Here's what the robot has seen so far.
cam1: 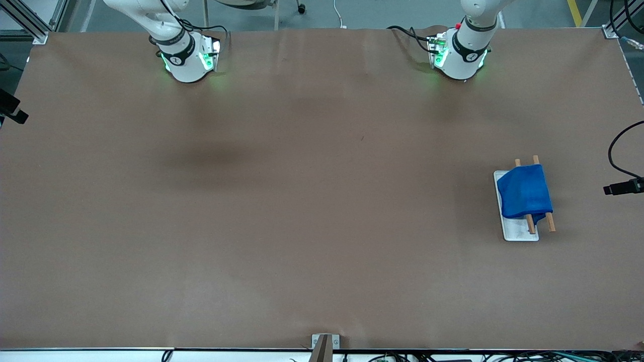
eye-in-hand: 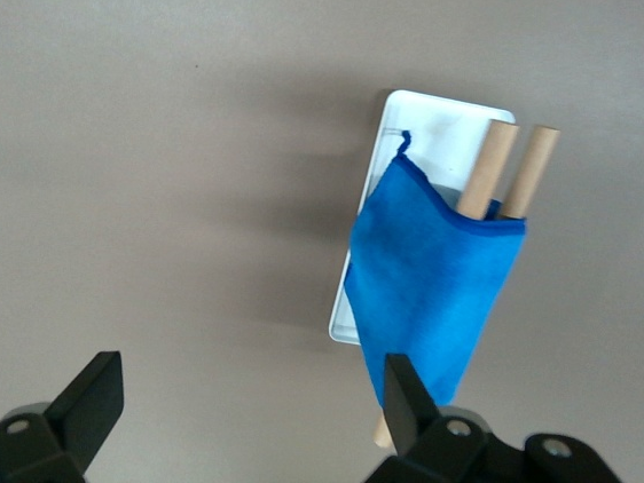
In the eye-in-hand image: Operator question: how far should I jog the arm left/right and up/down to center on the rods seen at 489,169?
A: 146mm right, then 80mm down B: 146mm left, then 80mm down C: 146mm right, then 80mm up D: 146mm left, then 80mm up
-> C
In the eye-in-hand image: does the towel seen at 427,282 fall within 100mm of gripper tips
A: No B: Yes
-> A
